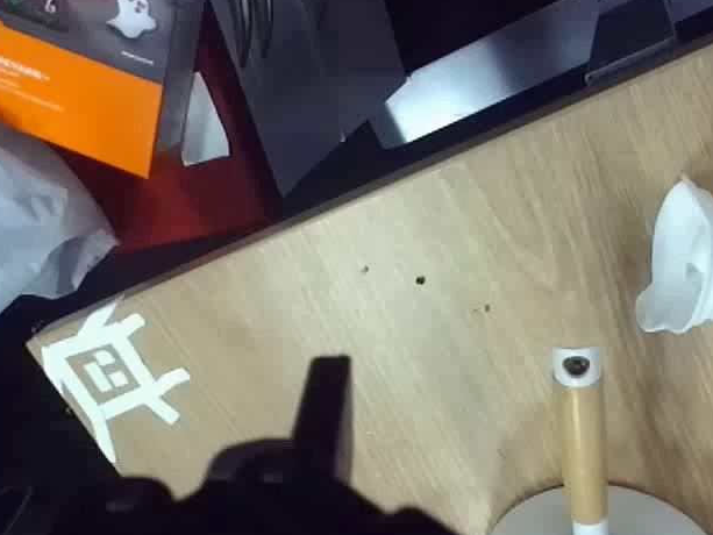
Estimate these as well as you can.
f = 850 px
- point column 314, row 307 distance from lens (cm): 57
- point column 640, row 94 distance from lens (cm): 44
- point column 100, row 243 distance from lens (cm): 83
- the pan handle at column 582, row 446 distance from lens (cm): 44
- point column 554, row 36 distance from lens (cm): 120
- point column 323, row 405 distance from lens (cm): 14
